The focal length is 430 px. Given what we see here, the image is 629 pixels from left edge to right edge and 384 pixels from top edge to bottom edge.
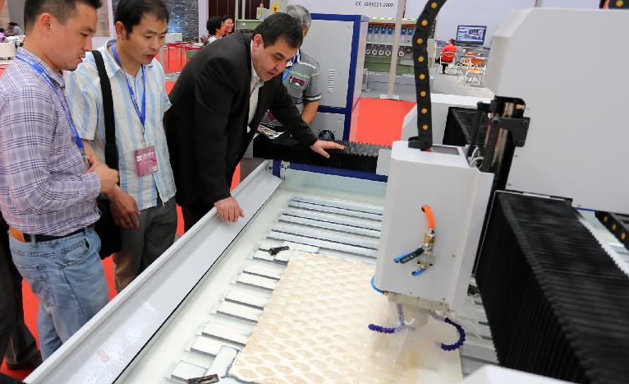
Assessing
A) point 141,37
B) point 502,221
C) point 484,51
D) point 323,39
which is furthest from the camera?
point 484,51

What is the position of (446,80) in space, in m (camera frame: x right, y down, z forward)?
(2.72, -2.31, 9.23)

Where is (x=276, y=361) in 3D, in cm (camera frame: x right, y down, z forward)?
(-10, 45, 114)

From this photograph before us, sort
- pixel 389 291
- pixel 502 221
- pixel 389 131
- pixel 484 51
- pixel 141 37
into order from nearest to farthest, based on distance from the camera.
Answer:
1. pixel 502 221
2. pixel 389 291
3. pixel 141 37
4. pixel 389 131
5. pixel 484 51

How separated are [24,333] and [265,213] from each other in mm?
1222

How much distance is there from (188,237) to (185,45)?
8.74 m

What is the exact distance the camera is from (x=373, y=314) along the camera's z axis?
4.61ft

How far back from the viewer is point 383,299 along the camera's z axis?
1477 mm

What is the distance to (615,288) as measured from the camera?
2.33 ft

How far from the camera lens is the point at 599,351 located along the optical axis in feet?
1.84

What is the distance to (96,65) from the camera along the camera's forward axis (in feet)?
5.10

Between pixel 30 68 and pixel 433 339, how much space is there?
1355 millimetres

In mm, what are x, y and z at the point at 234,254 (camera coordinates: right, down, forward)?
(-306, 239, 1640)

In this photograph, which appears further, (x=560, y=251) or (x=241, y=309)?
(x=241, y=309)

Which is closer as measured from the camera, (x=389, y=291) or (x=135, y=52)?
(x=389, y=291)

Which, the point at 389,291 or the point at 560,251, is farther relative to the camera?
the point at 389,291

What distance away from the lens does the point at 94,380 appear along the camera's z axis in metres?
0.95

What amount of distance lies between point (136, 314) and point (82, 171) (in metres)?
0.47

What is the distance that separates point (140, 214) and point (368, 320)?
1046 mm

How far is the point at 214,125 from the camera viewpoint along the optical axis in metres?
1.77

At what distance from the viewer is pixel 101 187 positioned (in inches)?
50.1

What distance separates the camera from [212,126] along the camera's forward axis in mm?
1770

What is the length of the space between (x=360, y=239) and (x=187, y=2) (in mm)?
10241
